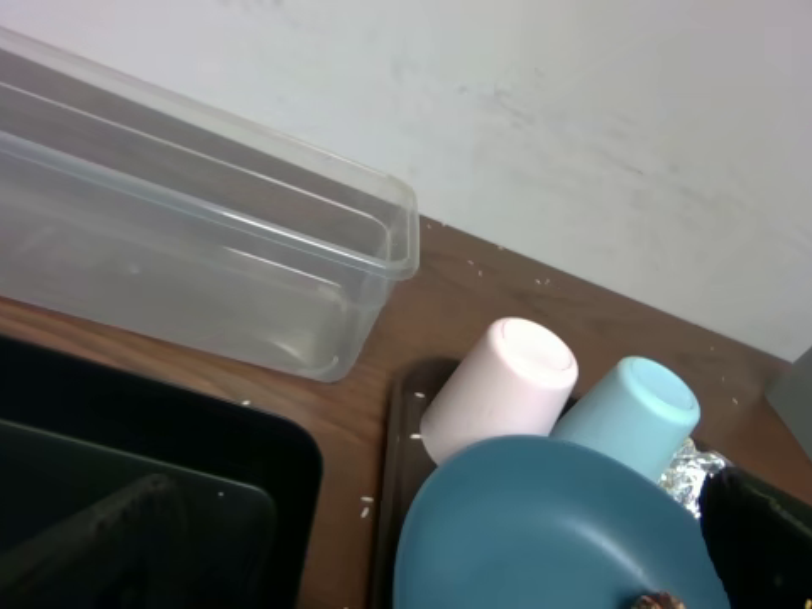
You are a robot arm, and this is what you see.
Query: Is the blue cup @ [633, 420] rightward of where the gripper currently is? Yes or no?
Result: Yes.
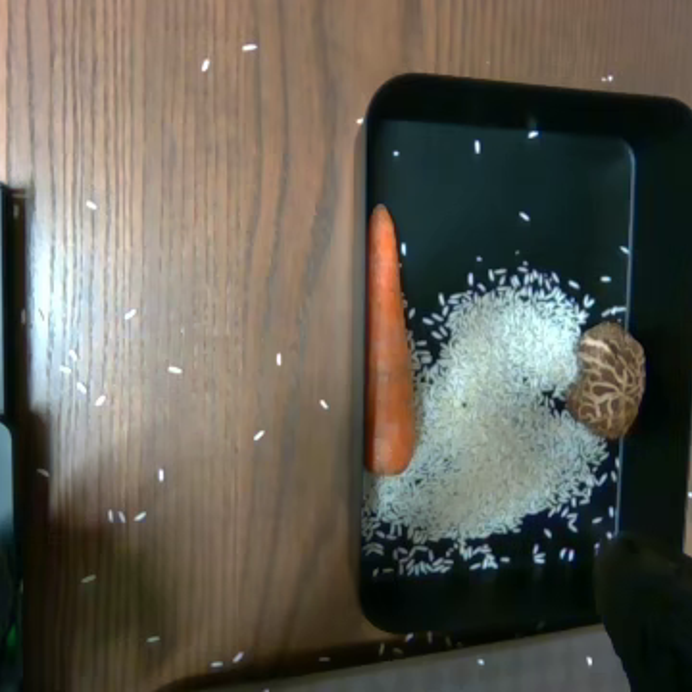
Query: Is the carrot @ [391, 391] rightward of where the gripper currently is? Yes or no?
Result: Yes.
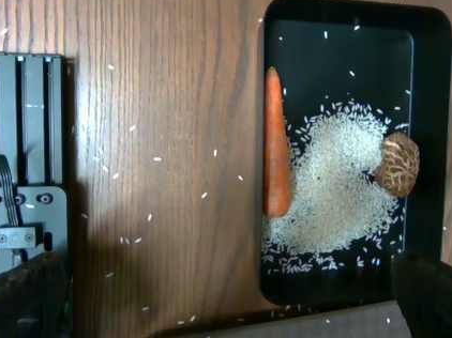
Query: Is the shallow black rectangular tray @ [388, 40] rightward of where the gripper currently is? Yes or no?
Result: Yes.
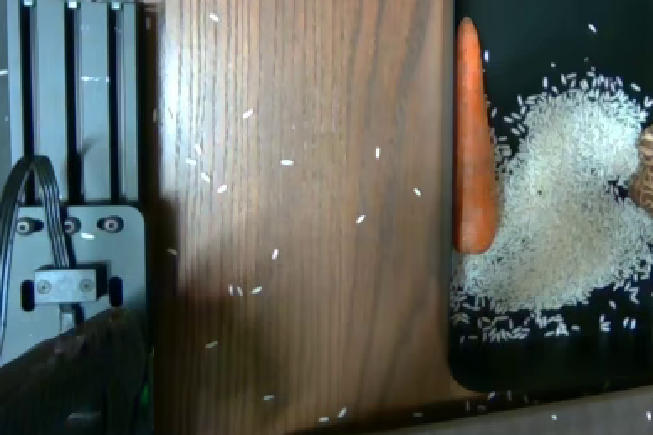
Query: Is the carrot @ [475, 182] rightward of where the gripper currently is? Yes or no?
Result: Yes.
